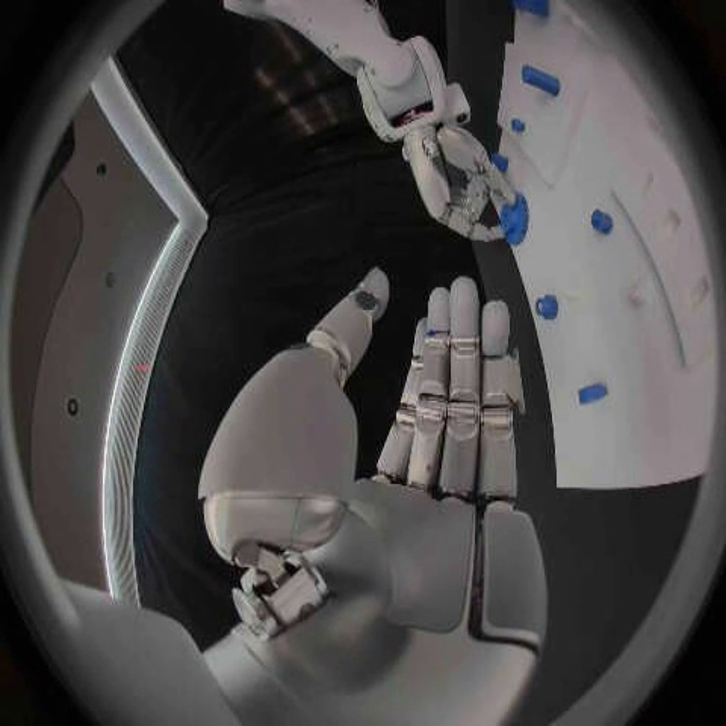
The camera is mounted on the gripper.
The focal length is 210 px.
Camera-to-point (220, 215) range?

135.5 centimeters

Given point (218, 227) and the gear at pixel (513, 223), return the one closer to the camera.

the gear at pixel (513, 223)

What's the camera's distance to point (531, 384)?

24.6 centimeters

